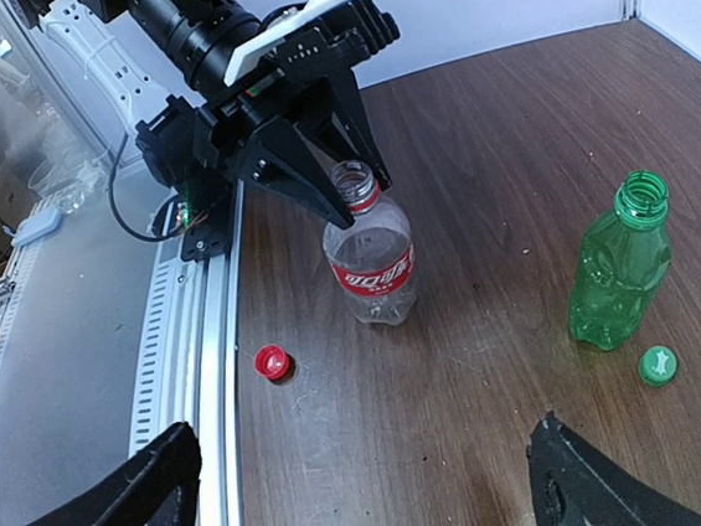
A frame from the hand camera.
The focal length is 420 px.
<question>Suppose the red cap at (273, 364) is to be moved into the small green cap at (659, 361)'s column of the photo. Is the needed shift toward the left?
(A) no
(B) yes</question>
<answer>(A) no</answer>
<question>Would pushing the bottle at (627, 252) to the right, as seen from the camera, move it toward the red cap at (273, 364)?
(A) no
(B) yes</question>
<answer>(A) no</answer>
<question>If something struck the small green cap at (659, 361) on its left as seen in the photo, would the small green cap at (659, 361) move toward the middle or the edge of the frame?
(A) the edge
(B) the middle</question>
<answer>(A) the edge</answer>
